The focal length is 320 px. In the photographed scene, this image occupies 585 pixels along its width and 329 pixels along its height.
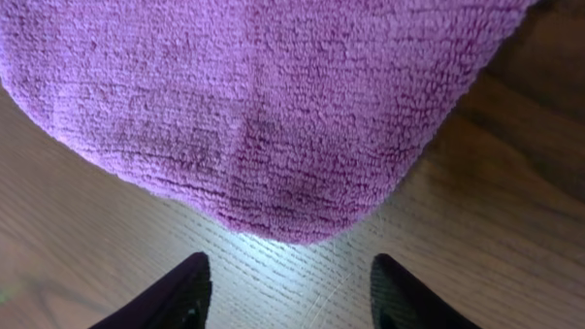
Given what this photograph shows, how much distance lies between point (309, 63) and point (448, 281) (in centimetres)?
9.9

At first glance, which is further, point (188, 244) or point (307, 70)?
point (188, 244)

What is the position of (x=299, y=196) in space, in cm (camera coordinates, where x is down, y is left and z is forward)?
(1.1, -0.2, 11.1)

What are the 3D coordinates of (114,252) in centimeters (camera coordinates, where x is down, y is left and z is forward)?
(5.5, 11.0, 19.3)

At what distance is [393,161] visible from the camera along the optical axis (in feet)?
0.334

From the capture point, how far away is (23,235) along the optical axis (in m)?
0.227

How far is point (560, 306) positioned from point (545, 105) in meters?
0.071

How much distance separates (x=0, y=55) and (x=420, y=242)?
21.5 centimetres

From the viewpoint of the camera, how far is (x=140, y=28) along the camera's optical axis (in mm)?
139

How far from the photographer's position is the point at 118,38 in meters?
0.142

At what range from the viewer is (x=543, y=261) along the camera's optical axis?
0.110 meters

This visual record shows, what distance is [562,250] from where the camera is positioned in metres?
0.107

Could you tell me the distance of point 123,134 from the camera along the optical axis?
0.457 feet

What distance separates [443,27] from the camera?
0.283 feet

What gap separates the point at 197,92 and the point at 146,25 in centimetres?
3.9

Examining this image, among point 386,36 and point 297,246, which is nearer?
point 386,36

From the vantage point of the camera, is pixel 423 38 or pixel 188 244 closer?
pixel 423 38

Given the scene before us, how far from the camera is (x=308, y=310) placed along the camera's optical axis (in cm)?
15.0

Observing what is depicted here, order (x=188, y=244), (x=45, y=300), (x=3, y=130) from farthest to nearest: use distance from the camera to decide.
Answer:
(x=45, y=300), (x=3, y=130), (x=188, y=244)

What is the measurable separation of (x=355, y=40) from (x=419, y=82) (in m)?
0.024

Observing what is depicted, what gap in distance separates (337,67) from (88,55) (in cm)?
12.1

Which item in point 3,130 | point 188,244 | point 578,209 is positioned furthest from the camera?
point 3,130

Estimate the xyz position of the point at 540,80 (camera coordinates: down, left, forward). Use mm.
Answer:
(-26, -77, 98)
